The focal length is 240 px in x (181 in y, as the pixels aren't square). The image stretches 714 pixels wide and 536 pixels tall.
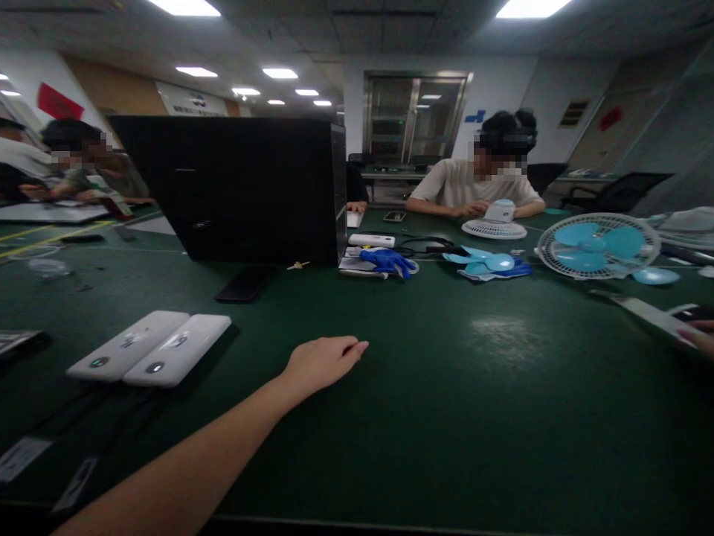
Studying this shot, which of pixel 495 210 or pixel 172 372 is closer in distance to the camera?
pixel 172 372

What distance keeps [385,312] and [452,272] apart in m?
0.252

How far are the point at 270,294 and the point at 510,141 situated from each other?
108.0 centimetres

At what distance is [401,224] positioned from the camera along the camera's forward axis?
97.9 cm

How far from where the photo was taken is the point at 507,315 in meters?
0.473

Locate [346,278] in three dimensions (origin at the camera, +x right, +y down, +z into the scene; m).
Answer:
(-0.025, 0.033, 0.589)

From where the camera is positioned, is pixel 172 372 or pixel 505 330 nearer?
pixel 172 372

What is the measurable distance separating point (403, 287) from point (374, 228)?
17.82 inches

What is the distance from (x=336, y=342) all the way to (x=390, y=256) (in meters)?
0.337

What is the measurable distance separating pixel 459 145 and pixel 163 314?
6156 millimetres

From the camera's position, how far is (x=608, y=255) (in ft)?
1.923

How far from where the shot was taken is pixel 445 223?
1.007 meters

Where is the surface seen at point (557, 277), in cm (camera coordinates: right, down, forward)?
(52.1, 3.3, 60.4)

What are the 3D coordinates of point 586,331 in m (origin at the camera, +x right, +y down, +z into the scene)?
(0.417, 0.153, 0.421)

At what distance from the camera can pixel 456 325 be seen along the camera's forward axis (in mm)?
446

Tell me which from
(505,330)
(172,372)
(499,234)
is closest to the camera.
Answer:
(172,372)

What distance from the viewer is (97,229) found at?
0.862 m

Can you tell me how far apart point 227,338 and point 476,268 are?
59.4cm

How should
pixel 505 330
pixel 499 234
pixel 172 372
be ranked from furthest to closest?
pixel 499 234 → pixel 505 330 → pixel 172 372

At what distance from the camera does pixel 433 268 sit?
0.631 m

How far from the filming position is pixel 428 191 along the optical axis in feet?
3.879

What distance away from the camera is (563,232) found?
24.44 inches

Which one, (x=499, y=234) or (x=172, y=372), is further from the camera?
(x=499, y=234)
